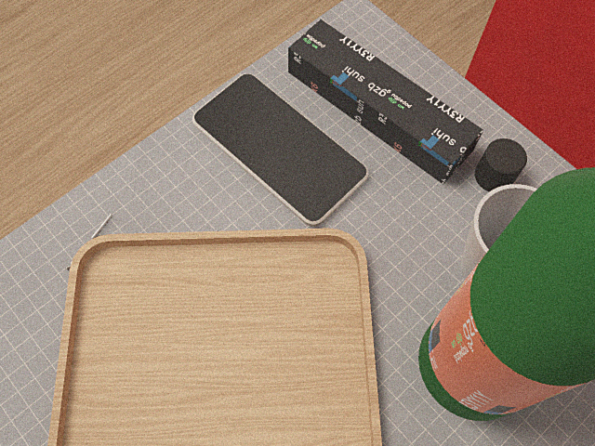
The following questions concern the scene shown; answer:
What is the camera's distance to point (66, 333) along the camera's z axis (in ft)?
1.562

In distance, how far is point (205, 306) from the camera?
0.499 meters

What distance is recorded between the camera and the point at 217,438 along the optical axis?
45.7 centimetres

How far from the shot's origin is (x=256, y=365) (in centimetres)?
47.9

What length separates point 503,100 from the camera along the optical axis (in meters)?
1.123

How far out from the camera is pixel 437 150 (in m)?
0.520

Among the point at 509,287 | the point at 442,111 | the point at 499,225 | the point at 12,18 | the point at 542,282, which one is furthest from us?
the point at 12,18

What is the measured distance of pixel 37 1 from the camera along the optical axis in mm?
1676

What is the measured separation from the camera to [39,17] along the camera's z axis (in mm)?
1653

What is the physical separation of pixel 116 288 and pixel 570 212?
366mm

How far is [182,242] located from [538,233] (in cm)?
32.2

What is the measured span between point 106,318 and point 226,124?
0.201 metres

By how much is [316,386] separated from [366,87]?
259 millimetres

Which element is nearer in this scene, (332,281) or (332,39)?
(332,281)

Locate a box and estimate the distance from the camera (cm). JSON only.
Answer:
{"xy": [383, 100], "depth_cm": 54.0}

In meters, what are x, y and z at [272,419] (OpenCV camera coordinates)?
(-0.018, 0.147, 0.463)

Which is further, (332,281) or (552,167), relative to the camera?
(552,167)

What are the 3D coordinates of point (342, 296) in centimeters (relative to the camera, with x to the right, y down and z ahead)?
(3.7, 6.0, 50.3)
